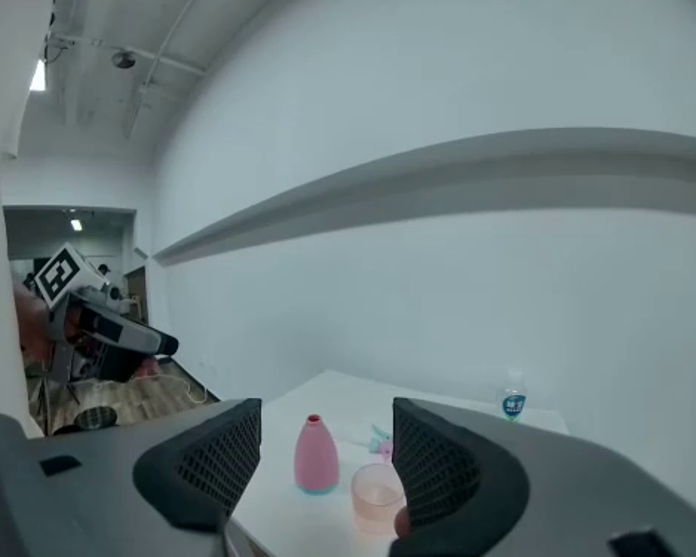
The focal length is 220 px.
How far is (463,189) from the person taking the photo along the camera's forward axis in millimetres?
642

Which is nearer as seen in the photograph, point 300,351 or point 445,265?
point 445,265

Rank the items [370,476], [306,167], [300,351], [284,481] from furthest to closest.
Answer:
[300,351] → [306,167] → [284,481] → [370,476]

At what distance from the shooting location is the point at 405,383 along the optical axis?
74.8cm

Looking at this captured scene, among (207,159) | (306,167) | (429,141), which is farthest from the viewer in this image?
(207,159)

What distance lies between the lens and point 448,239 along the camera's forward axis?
67.3cm

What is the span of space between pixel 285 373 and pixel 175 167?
219.4cm

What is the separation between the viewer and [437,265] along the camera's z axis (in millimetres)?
695

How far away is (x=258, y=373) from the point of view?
124.9 centimetres

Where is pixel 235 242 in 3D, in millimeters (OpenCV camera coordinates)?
(-727, -239, 1348)

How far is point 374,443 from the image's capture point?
44.6cm

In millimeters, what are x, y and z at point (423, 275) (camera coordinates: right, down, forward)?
(245, -11, 719)

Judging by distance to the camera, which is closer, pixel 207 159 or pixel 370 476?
pixel 370 476

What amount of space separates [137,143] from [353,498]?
4247mm

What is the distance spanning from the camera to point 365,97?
64.0 centimetres

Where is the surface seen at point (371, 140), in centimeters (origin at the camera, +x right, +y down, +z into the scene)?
(7.9, -42.1, 63.8)

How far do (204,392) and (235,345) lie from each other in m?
1.093

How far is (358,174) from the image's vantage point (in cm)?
73.4

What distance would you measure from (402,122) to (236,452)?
0.757m

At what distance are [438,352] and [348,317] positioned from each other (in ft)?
1.183

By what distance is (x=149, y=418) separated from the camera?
1.301 metres

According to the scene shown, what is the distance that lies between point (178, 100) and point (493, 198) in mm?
3102

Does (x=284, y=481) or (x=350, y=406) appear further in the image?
(x=350, y=406)
